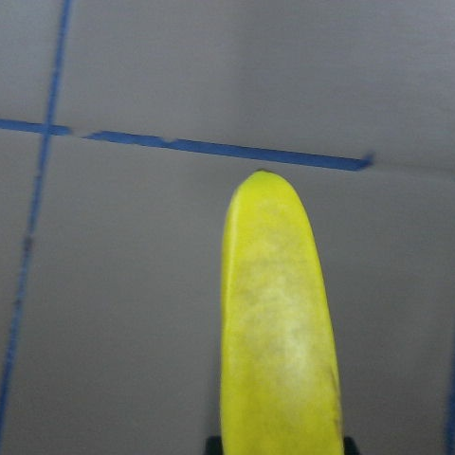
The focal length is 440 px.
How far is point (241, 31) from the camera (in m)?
0.39
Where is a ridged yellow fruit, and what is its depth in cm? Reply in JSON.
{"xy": [280, 392], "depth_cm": 13.2}
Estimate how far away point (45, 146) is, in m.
0.44
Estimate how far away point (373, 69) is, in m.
0.36
